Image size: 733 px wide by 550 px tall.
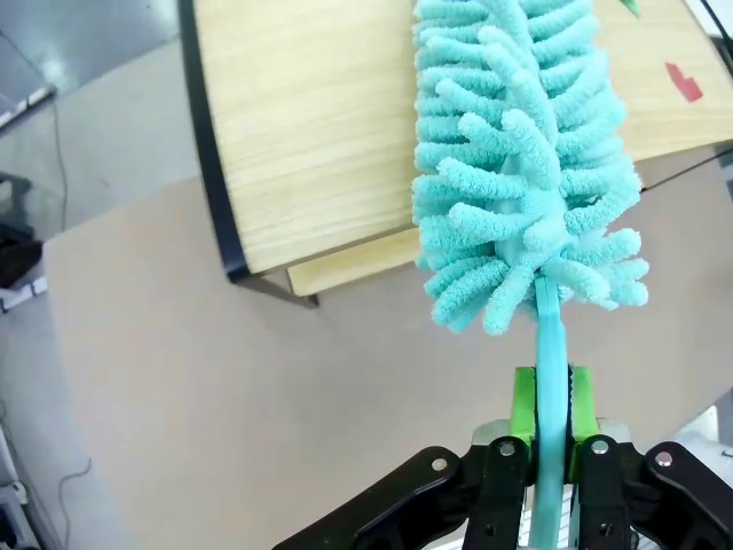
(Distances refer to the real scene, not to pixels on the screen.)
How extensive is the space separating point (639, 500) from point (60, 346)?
584 mm

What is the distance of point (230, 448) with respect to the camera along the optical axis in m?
0.46

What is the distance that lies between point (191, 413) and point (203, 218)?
0.24 meters

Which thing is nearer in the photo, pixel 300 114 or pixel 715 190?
pixel 300 114

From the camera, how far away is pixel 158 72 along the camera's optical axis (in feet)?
4.18

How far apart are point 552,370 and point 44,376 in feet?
4.69

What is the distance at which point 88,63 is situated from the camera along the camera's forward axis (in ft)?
3.93

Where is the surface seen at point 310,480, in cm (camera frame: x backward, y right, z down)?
(-48.2, -8.1, 23.3)

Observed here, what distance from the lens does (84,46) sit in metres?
1.20

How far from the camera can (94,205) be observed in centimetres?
119.0

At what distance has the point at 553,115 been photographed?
0.394ft

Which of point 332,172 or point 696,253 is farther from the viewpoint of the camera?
point 696,253

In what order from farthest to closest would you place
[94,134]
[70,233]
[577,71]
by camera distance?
1. [94,134]
2. [70,233]
3. [577,71]

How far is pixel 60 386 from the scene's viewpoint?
3.295 feet

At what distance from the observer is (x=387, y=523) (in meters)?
0.09

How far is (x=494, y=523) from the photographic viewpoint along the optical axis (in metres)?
0.08

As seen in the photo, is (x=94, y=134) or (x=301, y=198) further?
(x=94, y=134)

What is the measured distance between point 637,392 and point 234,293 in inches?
22.97

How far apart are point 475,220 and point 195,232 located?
17.59 inches

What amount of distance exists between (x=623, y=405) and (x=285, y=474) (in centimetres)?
48.1

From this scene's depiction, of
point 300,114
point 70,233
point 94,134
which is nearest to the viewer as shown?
point 300,114

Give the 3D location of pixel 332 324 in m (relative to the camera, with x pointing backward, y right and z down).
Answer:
(-0.512, -0.053, 0.036)

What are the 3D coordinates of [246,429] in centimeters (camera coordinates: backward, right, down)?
(-47.1, -15.6, 16.3)
